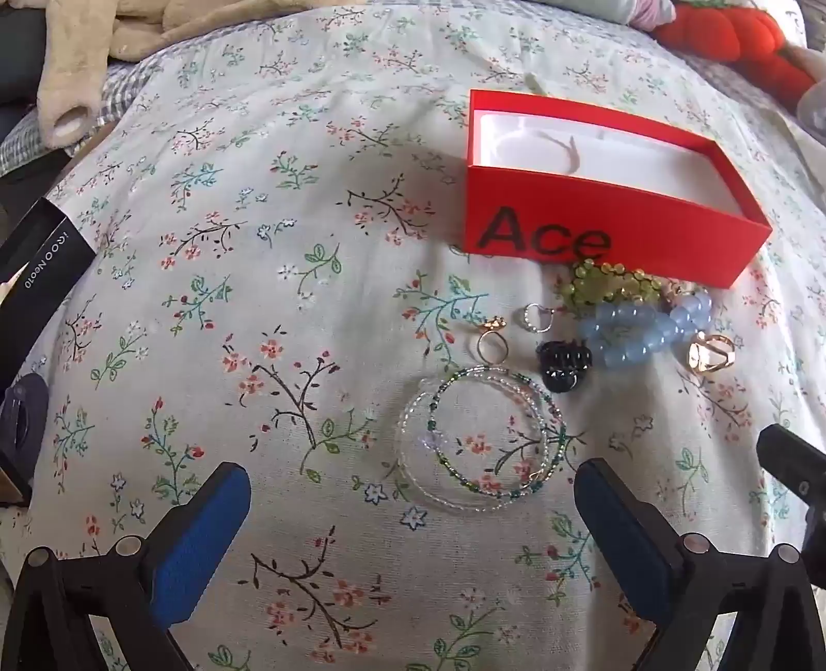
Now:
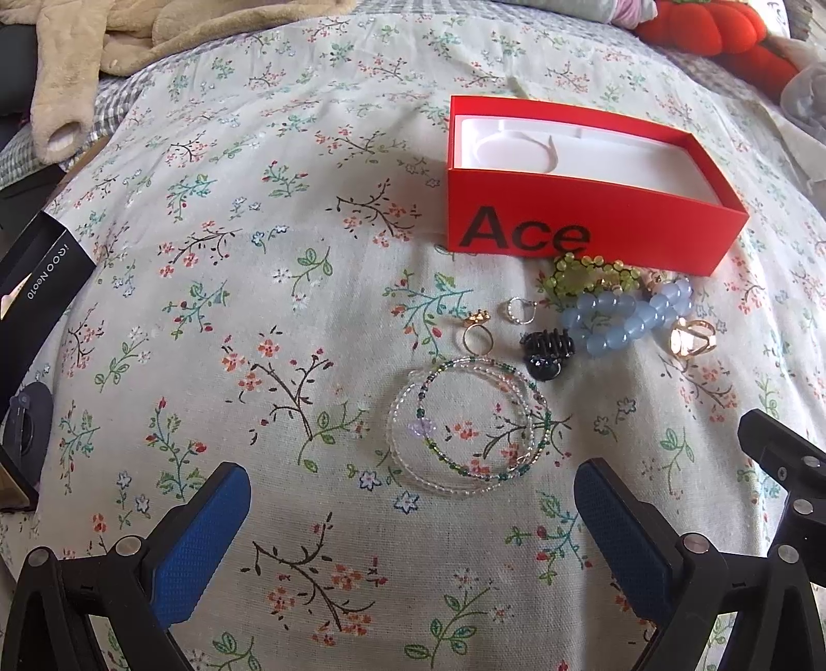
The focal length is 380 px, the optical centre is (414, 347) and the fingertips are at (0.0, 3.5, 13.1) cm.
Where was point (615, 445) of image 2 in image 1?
[630, 463]
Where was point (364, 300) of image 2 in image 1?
[374, 301]
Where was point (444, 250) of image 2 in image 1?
[460, 251]
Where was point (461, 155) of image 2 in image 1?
[480, 151]
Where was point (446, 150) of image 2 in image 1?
[464, 146]
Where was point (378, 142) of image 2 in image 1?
[392, 135]
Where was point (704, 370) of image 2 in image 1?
[721, 386]
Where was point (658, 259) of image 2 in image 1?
[678, 270]
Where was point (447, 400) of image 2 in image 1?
[459, 411]
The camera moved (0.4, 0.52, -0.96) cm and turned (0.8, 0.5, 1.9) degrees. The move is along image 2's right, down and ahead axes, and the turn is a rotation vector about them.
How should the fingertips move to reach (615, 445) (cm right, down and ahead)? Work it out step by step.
Same point in image 1: (630, 463)
Lens distortion: too large to triangulate
Estimated depth ≈ 14.9 cm
Right of the camera ≈ 9.0 cm
Down from the camera ≈ 4.4 cm
Offset = (right, down, depth) - fingertips = (9.0, 4.4, 14.9) - (0.0, 3.5, 13.1) = (9.0, 0.9, 1.8) cm
Would the fingertips close on that exact spot? no
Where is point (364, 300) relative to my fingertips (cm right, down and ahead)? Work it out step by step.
Same point in image 1: (374, 301)
Lens distortion: small
With the camera's turn undone = (374, 301) rotated by (-0.8, -0.5, -1.9) degrees = (369, 308)
Parallax in y = 308 - 300 = 8 px, too small to triangulate
Estimated depth ≈ 19.8 cm
Right of the camera = (x - centre x) × depth / focal length = (364 - 414) × 19.8 / 380 = -2.6 cm
Down from the camera = (y - centre y) × depth / focal length = (300 - 347) × 19.8 / 380 = -2.4 cm
Offset = (right, down, depth) - fingertips = (-2.6, -2.4, 19.8) - (0.0, 3.5, 13.1) = (-2.6, -5.9, 6.7) cm
Would the fingertips close on that exact spot? no
